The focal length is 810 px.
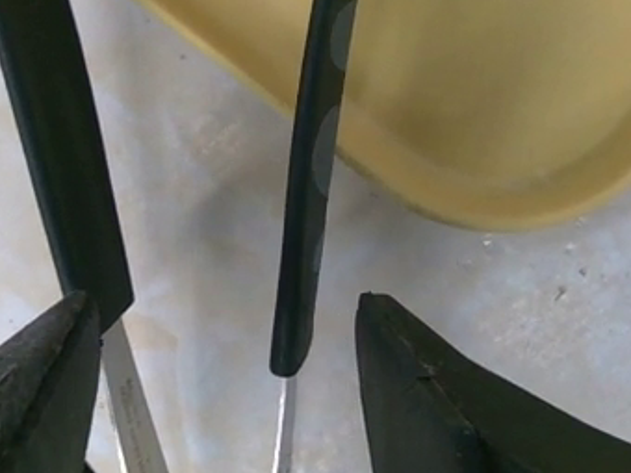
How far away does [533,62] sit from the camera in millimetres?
163

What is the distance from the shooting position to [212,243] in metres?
0.186

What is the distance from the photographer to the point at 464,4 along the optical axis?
16.2 cm

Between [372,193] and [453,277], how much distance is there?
0.026 metres

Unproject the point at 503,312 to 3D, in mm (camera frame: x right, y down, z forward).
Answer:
(41, 17, 184)

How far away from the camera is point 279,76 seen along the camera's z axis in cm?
16.5

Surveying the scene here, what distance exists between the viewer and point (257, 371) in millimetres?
193

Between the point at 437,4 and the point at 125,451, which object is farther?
the point at 125,451

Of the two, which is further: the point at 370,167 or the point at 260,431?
the point at 260,431

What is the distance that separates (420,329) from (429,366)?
0.018 metres

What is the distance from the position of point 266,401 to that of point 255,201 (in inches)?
1.93

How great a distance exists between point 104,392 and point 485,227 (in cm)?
10.1

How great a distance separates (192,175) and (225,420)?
0.198ft

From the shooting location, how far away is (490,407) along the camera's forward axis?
0.093 meters

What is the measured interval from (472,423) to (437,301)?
9.8cm

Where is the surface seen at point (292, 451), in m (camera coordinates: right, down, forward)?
(-0.006, 0.052, 0.197)

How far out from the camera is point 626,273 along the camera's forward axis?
0.179 m

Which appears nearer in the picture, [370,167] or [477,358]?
[370,167]

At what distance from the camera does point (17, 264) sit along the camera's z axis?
19.1 cm

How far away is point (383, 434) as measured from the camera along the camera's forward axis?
0.120 meters

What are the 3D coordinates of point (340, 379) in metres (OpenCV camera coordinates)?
(0.005, 0.033, 0.191)
